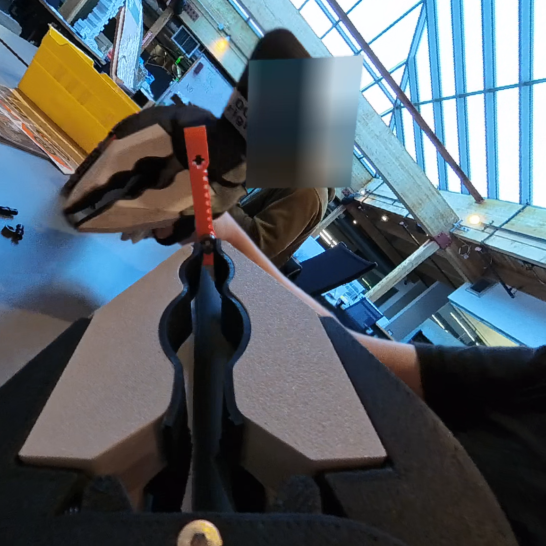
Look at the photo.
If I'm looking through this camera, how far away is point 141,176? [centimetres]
25.6 cm.
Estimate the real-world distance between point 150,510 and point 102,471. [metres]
0.141 m.
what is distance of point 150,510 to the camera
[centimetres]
17.1 cm.
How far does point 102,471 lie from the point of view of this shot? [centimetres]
5.9 cm.
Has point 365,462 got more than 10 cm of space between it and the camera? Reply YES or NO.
NO.
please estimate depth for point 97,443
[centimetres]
6.2 cm.
